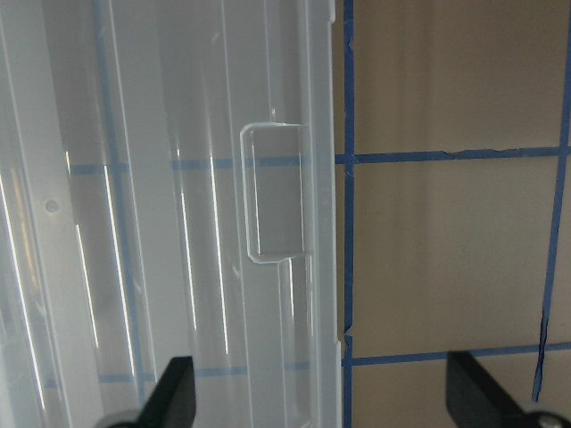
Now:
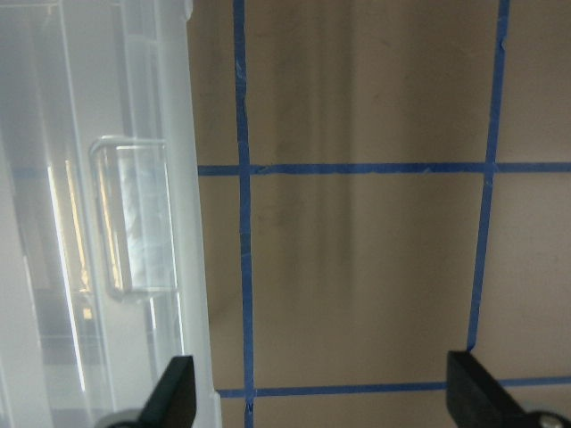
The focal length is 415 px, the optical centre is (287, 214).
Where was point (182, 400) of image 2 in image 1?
on the gripper
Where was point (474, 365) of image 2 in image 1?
on the gripper
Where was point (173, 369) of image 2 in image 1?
on the gripper
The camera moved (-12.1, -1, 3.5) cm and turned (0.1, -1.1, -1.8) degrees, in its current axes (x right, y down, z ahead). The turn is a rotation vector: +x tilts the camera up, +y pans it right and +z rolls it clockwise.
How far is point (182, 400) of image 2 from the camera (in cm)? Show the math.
Same point in image 1: it moves with the camera, so can't triangulate
Depth ≈ 12.9 cm
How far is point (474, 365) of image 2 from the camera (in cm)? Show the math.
Same point in image 1: it moves with the camera, so can't triangulate
Depth ≈ 13.2 cm
